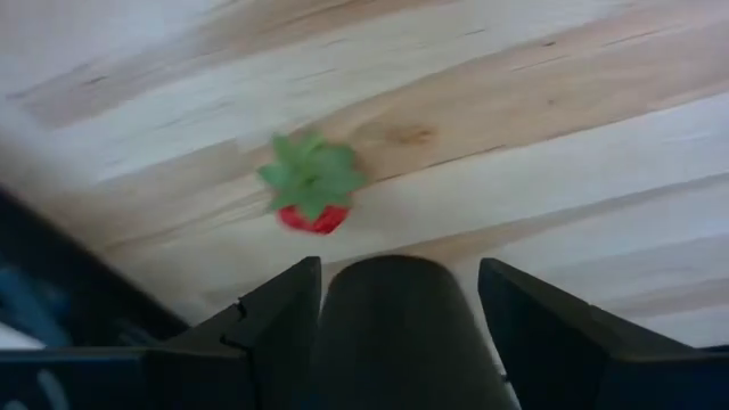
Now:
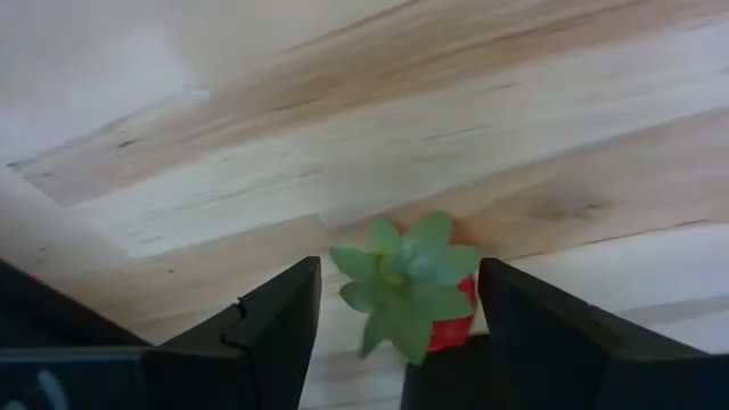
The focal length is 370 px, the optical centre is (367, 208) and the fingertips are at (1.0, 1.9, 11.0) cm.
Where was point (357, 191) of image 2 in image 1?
[259, 120]
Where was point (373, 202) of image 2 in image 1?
[271, 128]
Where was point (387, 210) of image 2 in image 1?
[283, 135]
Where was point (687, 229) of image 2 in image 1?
[494, 154]
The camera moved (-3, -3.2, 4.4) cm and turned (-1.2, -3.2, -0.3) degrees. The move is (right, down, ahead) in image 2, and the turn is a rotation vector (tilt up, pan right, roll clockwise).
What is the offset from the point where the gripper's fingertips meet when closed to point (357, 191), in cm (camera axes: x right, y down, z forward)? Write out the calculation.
Match in image 1: (259, 120)
Lens distortion: small
Without the rotation = (259, 120) rotated by (1.2, 3.2, 0.3) degrees = (281, 113)
Parallax in y = 113 - 191 = -78 px
Pixels from centre = 113 - 208 = -95 px
Depth = (focal length * move down - pixels from centre * move ahead) / parallax = (370 * (-3.2) - (-95) * 4.4) / (-78) = (-1184 - (-418)) / (-78) = -766 / (-78) = 9.8 cm
Right of the camera = (x - centre x) * depth / focal length = (357 - 367) * 9.8 / 370 = -0.3 cm
Down from the camera = (y - centre y) * depth / focal length = (191 - 208) * 9.8 / 370 = -0.5 cm
Offset = (right, down, depth) - fingertips = (-0.3, -0.5, 9.8) - (1.0, 1.9, 11.0) = (-1.3, -2.4, -1.2) cm
Would closing now pinch that exact spot? no
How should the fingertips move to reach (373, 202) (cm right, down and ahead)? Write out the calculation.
Match in image 1: (271, 128)
Lens distortion: small
Without the rotation = (271, 128) rotated by (1.2, 3.2, 0.3) degrees = (293, 120)
Parallax in y = 120 - 202 = -82 px
Pixels from centre = 120 - 208 = -88 px
Depth = (focal length * move down - pixels from centre * move ahead) / parallax = (370 * (-3.2) - (-88) * 4.4) / (-82) = (-1184 - (-387.2)) / (-82) = -796.8 / (-82) = 9.7 cm
Right of the camera = (x - centre x) * depth / focal length = (373 - 367) * 9.7 / 370 = 0.2 cm
Down from the camera = (y - centre y) * depth / focal length = (202 - 208) * 9.7 / 370 = -0.2 cm
Offset = (right, down, depth) - fingertips = (0.2, -0.2, 9.7) - (1.0, 1.9, 11.0) = (-0.8, -2.1, -1.3) cm
Would closing now pinch that exact spot? no
